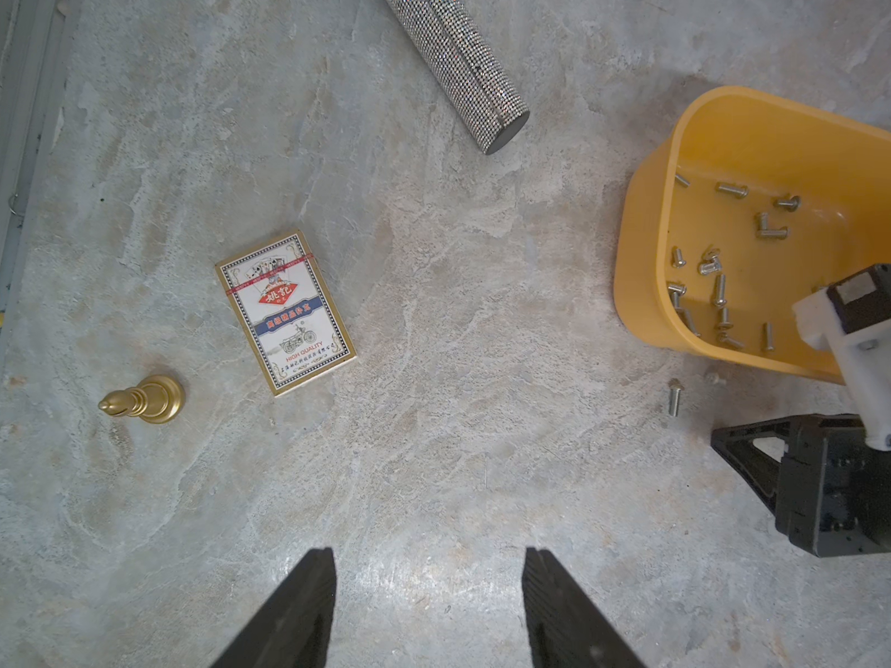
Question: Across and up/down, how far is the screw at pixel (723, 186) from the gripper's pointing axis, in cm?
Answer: Right 22.6 cm / up 6.0 cm

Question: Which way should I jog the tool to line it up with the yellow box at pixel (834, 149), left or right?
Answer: Right

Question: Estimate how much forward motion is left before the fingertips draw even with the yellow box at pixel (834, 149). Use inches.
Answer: 8.8 in

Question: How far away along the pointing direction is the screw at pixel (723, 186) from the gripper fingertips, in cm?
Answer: 25.2 cm

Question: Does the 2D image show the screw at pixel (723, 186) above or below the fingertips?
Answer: Above

